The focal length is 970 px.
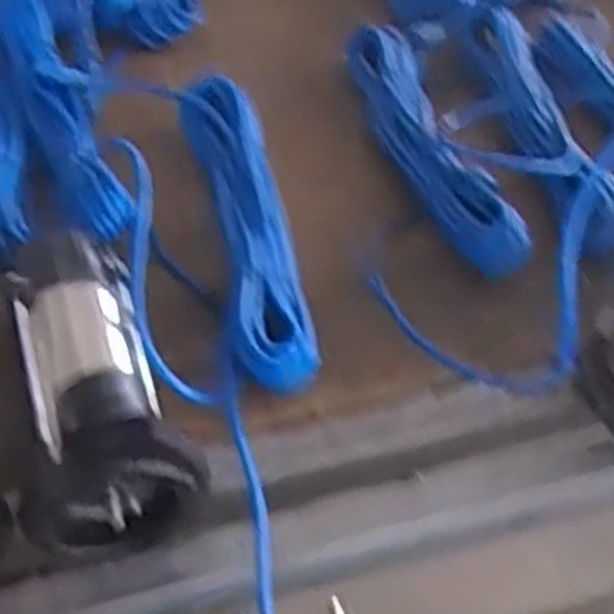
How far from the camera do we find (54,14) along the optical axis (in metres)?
0.996

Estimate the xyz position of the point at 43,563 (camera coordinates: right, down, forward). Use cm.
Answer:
(-17.8, 17.3, 66.6)

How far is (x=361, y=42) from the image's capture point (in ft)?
3.302

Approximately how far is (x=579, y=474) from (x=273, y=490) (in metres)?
0.228

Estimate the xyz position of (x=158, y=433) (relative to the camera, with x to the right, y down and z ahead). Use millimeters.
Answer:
(-90, 77, 593)

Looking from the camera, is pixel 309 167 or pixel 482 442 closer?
pixel 482 442

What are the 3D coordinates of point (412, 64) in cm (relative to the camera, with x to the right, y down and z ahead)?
(10.5, -24.1, 95.7)

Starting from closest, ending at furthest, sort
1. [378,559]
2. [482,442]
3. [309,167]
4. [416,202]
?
[378,559]
[482,442]
[416,202]
[309,167]

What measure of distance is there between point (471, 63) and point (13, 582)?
2.135 ft

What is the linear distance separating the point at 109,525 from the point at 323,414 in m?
0.183

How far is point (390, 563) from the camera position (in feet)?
2.309

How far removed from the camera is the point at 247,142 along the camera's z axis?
2.864 feet

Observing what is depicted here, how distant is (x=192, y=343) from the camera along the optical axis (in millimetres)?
774

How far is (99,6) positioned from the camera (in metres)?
1.003

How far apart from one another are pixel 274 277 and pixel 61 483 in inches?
10.09

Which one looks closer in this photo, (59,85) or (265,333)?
(265,333)

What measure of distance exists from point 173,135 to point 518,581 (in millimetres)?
511

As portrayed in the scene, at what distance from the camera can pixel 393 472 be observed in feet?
2.477

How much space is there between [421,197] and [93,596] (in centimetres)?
44.3

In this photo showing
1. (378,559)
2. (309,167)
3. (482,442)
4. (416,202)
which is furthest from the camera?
(309,167)

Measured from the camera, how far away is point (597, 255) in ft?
2.619

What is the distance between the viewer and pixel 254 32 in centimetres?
106.2

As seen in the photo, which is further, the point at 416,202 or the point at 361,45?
the point at 361,45
